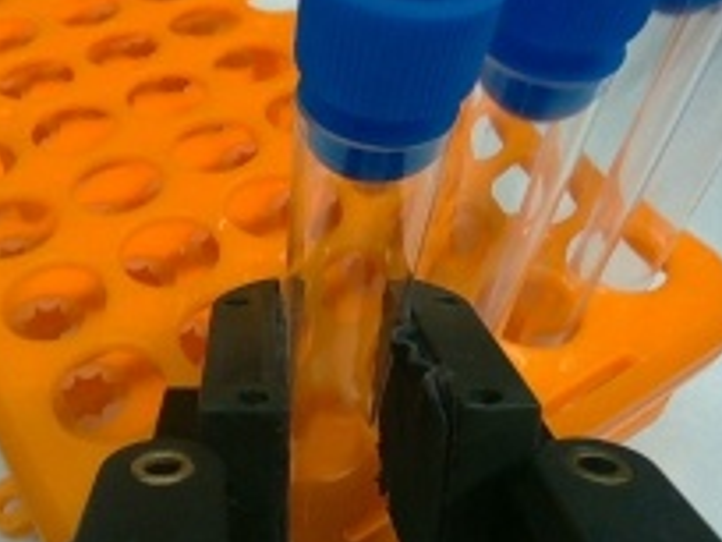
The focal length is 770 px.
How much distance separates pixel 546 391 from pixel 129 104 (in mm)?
108

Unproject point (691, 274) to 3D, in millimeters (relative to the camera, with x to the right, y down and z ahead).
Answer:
(57, 1, 143)

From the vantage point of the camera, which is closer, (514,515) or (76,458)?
(514,515)

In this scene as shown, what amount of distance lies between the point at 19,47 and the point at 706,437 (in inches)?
7.21

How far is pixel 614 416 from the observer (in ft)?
0.418

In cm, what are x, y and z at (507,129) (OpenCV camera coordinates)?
(1.4, -1.3, 7.6)

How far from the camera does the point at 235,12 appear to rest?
19.7 centimetres

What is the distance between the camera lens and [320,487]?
8.9cm

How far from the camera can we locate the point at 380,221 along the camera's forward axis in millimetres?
64

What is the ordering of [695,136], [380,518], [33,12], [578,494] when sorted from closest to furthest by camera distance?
[578,494] → [380,518] → [695,136] → [33,12]

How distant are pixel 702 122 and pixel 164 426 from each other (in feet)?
0.283

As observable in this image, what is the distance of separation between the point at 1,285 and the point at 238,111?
0.065 metres

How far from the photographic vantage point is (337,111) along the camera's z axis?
5.6cm

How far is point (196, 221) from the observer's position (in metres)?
0.144

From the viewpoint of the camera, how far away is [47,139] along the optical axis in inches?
6.36

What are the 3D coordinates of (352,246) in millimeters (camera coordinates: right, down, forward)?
(-1, -2, 67)

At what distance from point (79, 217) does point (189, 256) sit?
2.3 centimetres

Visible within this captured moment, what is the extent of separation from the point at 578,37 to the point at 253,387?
1.72 inches

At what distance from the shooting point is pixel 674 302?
0.138m

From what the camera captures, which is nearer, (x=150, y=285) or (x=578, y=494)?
(x=578, y=494)

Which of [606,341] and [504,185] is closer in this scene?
[504,185]

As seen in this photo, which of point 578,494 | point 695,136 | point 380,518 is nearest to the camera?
point 578,494

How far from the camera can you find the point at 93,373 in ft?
0.396
